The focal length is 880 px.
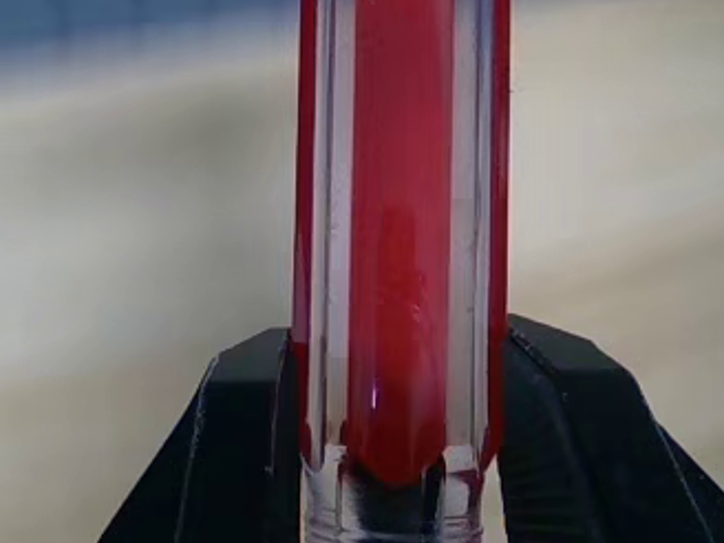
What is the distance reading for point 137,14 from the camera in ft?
0.926

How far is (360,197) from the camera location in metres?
0.087

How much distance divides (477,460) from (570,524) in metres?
0.019

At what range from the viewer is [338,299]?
3.47 inches

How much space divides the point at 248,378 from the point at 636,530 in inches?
1.44

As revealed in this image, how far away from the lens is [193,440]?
0.245ft

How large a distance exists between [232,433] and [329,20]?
44 mm

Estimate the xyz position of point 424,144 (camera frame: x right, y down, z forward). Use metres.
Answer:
(0.006, -0.013, 0.087)

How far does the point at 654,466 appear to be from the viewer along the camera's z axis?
0.071 metres

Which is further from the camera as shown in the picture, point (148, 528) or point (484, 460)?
point (484, 460)

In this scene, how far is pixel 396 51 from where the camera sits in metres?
0.087

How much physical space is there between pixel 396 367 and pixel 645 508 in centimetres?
2.8

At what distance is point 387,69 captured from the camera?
0.087 meters

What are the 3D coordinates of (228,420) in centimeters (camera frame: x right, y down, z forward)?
(-1.2, 1.3, 7.6)

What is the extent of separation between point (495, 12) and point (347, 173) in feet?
0.078

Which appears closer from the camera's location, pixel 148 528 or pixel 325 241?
pixel 148 528

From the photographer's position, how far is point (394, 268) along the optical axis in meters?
0.086

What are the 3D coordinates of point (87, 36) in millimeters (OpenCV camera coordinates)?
(-91, -78, 283)

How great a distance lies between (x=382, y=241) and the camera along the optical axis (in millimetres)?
86

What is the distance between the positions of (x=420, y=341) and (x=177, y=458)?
0.026 metres
